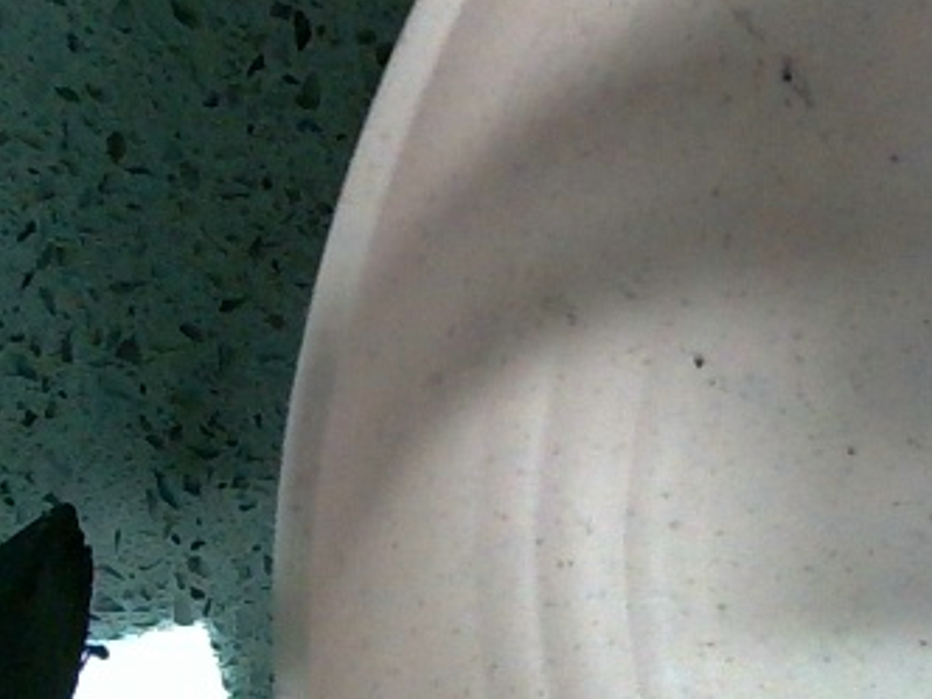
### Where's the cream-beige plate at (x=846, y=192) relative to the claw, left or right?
right

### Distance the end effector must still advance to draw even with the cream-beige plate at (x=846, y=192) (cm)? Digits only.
1.8

